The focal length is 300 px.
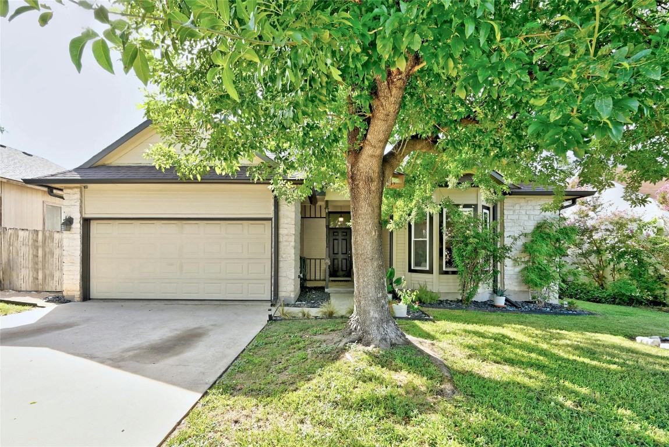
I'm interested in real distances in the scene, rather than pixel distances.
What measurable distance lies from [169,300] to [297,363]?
18.5 ft

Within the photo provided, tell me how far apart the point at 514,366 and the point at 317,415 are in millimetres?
2728

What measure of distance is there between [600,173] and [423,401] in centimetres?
444

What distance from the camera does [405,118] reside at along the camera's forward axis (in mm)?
4789

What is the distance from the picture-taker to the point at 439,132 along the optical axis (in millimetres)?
4773

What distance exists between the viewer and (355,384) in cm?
320

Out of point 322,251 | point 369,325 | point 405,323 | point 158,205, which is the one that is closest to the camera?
point 369,325

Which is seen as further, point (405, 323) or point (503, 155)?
point (405, 323)

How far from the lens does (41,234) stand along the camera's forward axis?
8477mm

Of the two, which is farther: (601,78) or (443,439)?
(443,439)

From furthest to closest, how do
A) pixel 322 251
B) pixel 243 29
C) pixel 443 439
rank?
pixel 322 251
pixel 443 439
pixel 243 29

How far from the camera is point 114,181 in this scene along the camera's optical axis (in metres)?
7.31

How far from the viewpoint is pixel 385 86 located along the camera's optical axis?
3.88 meters

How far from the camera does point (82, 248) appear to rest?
7.75 meters

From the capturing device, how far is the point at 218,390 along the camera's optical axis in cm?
318

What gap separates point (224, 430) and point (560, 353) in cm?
470

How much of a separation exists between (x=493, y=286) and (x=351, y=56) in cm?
819

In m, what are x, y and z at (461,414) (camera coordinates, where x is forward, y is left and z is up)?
(2.75, -1.16, -1.75)

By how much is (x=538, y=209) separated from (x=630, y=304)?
159 inches

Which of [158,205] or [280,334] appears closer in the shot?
[280,334]

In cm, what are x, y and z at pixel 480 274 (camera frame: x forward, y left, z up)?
(783, -380, -133)

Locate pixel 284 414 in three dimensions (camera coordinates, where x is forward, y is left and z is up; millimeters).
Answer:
(2740, 457, -1746)

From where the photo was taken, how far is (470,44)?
81.1 inches
